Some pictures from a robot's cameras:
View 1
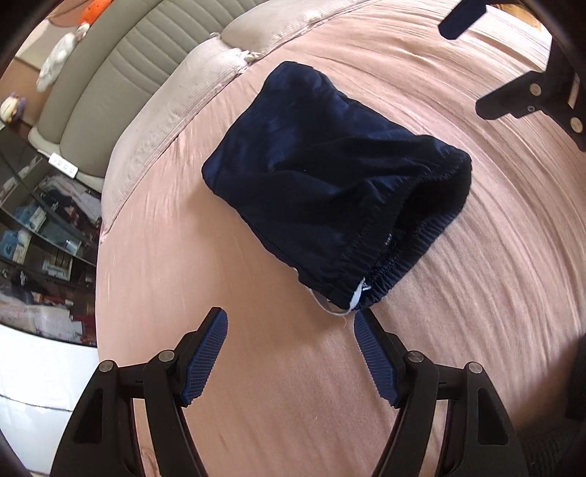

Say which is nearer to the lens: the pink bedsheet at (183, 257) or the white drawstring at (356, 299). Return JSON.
{"estimate": "white drawstring"}
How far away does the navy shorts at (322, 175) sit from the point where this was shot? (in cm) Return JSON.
{"estimate_cm": 15.5}
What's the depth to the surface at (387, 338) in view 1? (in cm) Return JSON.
{"estimate_cm": 8.4}
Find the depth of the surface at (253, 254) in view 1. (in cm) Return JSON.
{"estimate_cm": 21.2}
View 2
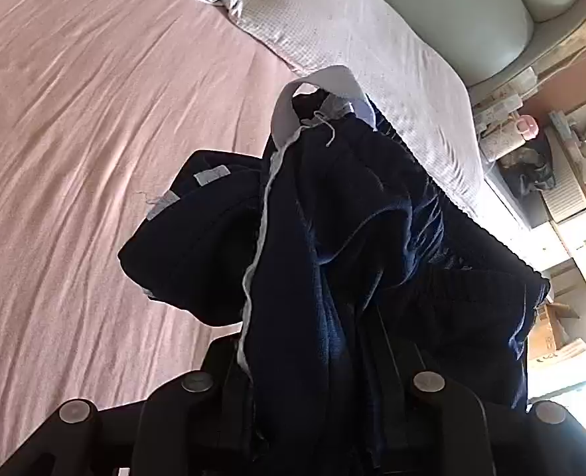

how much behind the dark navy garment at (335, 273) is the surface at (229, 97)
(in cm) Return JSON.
{"estimate_cm": 33.9}
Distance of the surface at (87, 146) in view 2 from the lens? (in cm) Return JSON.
{"estimate_cm": 28.3}
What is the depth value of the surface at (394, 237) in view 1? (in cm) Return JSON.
{"estimate_cm": 13.9}
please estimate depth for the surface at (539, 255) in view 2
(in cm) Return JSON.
{"estimate_cm": 137.1}
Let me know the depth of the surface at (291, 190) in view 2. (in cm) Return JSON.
{"estimate_cm": 9.0}
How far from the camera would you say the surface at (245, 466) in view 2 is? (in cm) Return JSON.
{"estimate_cm": 7.1}
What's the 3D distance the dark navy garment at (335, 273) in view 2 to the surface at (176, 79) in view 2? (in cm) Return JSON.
{"estimate_cm": 35.3}
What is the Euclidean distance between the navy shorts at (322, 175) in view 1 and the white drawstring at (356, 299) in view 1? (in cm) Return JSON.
{"estimate_cm": 8.9}
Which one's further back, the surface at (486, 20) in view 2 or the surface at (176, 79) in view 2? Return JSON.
{"estimate": "surface at (486, 20) in view 2"}
